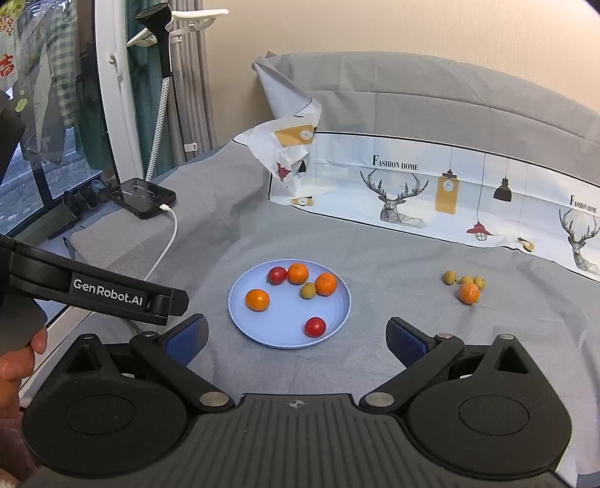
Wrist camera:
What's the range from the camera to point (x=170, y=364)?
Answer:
It's 7.1 cm away.
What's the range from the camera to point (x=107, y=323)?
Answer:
It's 33.2 cm away.
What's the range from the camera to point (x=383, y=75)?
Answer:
It's 61.8 cm away.
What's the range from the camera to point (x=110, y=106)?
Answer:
It's 84.2 cm away.
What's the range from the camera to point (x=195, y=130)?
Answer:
It's 99.7 cm away.
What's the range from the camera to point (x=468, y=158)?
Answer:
It's 60.7 cm away.
